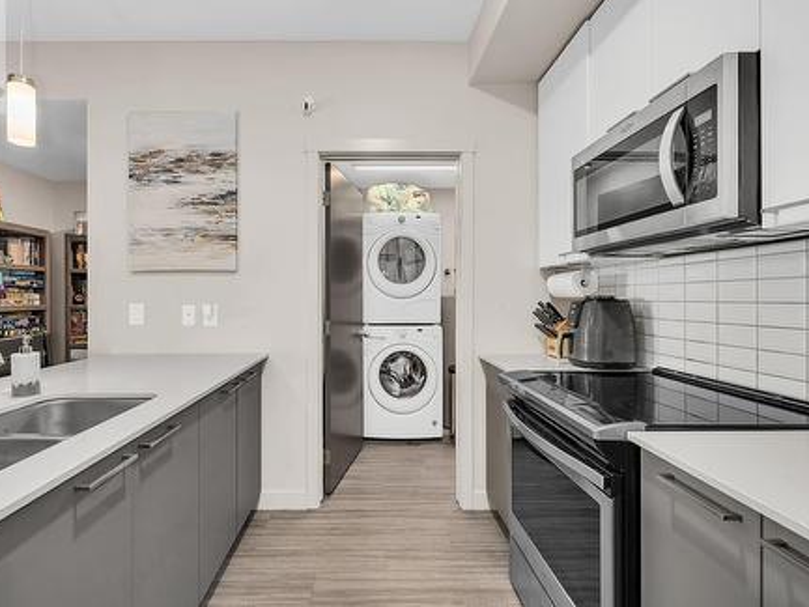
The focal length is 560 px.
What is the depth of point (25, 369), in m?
1.733
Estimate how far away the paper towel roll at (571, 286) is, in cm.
251.4
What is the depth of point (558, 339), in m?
2.676
